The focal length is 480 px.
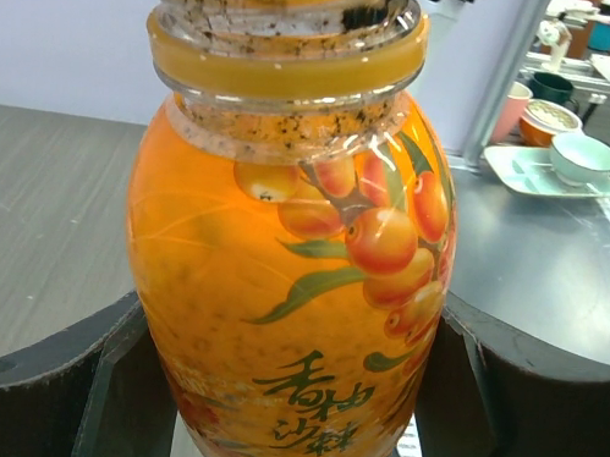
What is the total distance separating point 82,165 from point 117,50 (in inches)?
7.82

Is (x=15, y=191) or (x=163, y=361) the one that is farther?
(x=15, y=191)

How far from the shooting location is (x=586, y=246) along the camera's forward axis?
724 millimetres

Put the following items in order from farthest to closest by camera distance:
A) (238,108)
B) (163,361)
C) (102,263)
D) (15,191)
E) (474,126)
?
(474,126), (15,191), (102,263), (163,361), (238,108)

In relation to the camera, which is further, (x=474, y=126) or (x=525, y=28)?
(x=474, y=126)

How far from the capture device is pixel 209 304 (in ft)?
0.244

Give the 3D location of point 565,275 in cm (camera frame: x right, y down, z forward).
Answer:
(36.3, 6.6, 66.7)

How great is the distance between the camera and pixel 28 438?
61mm

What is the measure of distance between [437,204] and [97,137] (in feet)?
2.515

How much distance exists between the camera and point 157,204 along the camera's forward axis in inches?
2.97

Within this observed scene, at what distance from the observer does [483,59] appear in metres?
0.741

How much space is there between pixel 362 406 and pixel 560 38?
133.6 cm

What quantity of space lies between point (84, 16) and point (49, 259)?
1.283 feet

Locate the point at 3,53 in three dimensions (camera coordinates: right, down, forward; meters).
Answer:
(-0.483, -0.281, 0.754)

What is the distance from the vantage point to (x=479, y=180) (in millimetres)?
816

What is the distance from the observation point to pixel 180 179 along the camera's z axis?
0.239ft

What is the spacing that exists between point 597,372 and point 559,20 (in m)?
1.418

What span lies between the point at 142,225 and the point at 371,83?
0.043 meters

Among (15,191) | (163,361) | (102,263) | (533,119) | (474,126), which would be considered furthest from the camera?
(533,119)

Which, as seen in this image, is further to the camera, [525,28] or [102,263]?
[525,28]

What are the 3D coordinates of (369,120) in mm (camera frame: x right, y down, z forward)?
(10, -16, 71)

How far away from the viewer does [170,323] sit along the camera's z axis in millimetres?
82

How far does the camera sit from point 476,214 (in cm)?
74.3
